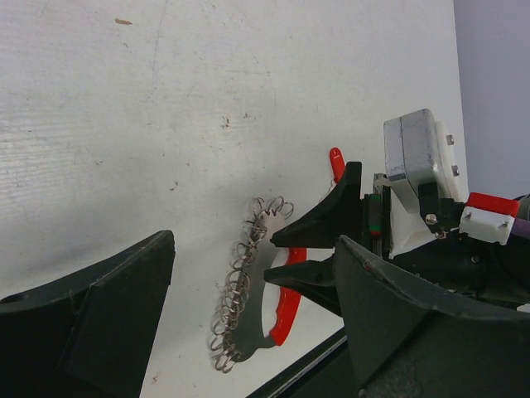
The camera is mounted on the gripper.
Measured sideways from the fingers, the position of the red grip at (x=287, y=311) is 30 mm to the right.
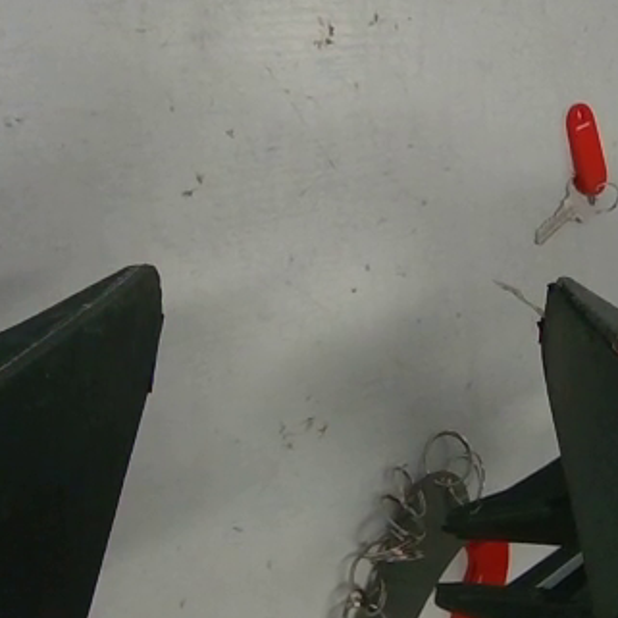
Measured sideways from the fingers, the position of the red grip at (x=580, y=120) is 108 mm to the right.
